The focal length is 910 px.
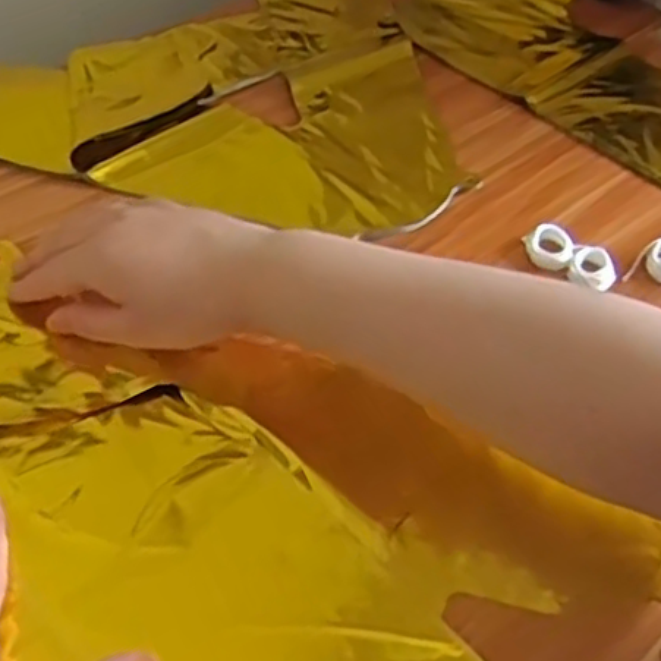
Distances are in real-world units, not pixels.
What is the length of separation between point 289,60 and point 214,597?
1.395 ft

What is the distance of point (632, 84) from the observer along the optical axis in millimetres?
671

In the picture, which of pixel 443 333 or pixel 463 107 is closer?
pixel 443 333

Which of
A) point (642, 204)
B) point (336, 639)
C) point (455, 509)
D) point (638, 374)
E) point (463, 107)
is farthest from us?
point (463, 107)

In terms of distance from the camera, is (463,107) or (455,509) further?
(463,107)

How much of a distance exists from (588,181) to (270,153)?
8.38 inches

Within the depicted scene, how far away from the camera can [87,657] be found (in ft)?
1.280

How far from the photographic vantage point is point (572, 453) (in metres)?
0.394

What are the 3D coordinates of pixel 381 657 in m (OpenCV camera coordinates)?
(0.022, 0.137, 0.397)

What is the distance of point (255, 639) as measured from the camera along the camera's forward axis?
1.324 feet

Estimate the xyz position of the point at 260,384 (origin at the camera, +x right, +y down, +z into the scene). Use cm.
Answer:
(-3.6, 2.8, 48.2)

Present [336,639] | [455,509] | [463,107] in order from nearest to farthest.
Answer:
[336,639]
[455,509]
[463,107]

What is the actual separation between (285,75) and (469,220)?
209 millimetres

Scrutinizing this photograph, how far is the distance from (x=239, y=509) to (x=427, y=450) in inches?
3.69

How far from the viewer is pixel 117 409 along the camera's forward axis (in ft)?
1.563

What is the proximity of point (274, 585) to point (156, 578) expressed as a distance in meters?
0.052

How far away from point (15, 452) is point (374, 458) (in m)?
0.174

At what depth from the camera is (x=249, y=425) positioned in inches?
18.32

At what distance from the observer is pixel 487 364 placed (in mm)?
405

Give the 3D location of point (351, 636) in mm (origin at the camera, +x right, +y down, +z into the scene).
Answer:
(9, 130, 404)

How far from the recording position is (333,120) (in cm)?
62.9

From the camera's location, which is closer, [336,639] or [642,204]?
[336,639]

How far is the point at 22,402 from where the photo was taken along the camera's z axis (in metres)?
0.479
